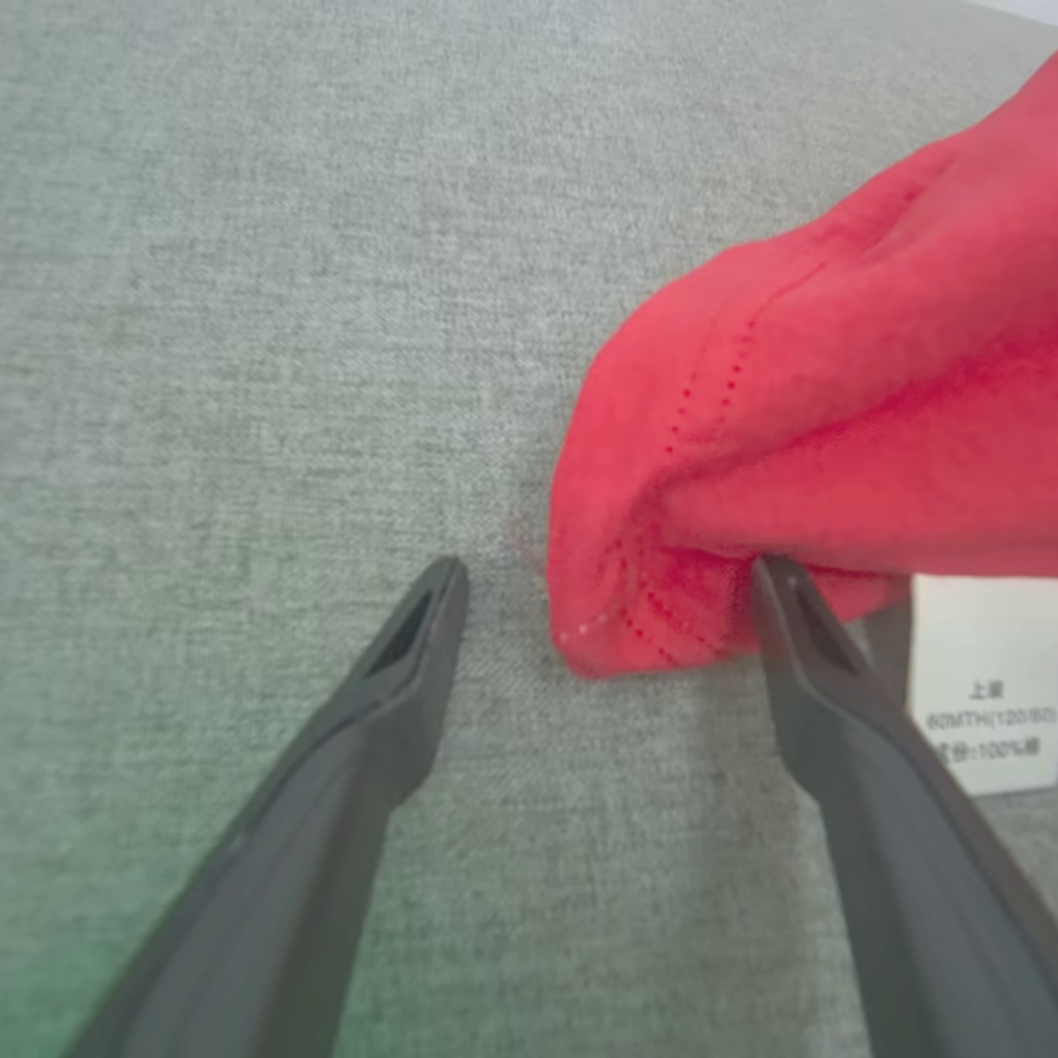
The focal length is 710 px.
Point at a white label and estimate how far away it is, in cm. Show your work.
Location: (995, 622)
Opposite edges: (987, 794), (994, 578)
Span in the image = √((994 − 987)² + (794 − 578)²) = 216 px
Real span ≈ 3.3 cm
Distance from the camera = focal length × real span ÷ span in the image = 710 × 3.3 ÷ 216 = 10.8 cm
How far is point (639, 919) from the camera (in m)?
0.093
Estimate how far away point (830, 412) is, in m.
0.098
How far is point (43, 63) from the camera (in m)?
0.131
